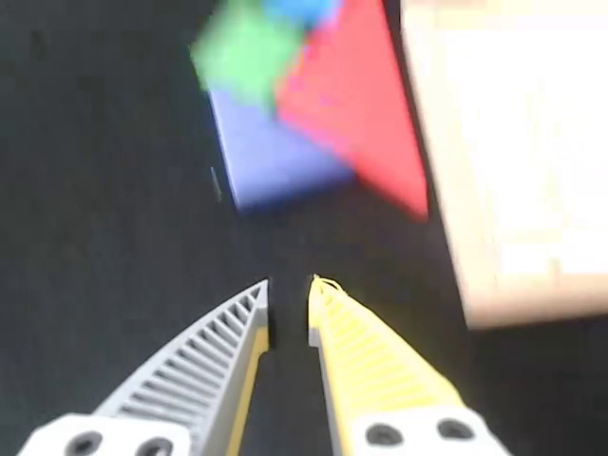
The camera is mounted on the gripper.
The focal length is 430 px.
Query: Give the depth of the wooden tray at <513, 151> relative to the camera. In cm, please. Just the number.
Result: 16
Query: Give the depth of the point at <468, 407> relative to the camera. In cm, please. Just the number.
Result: 14
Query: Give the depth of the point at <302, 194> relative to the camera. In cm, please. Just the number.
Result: 17
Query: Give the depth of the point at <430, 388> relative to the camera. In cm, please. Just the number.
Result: 9
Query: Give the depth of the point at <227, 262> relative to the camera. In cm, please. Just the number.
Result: 17
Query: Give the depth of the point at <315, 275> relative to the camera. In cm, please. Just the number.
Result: 16
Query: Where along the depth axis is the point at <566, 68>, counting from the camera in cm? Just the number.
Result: 17
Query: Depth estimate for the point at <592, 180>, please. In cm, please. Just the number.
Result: 16
